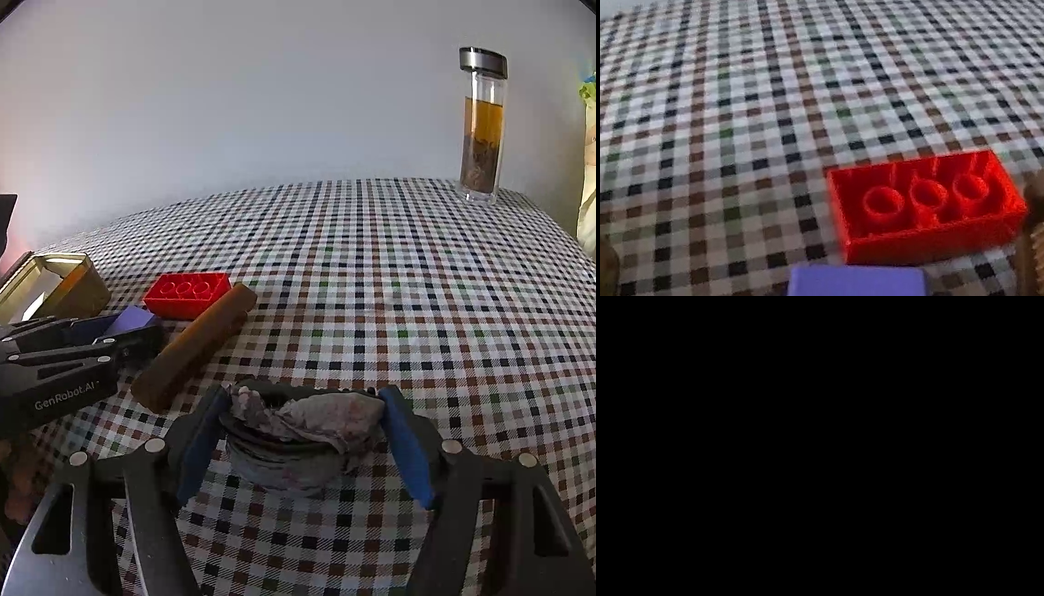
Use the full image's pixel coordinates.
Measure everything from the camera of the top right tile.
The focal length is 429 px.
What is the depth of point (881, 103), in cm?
20.5
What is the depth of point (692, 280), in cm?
13.7
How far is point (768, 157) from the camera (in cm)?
17.8
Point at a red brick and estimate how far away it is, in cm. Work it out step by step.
Pixel: (926, 212)
Edges: (922, 157), (936, 262)
Size in pixels = sqrt((936 - 922)^2 + (262 - 157)^2) = 106 px
Actual size: about 3.7 cm
Depth = focal length * actual size / size in pixels = 429 * 3.7 / 106 = 15.0 cm
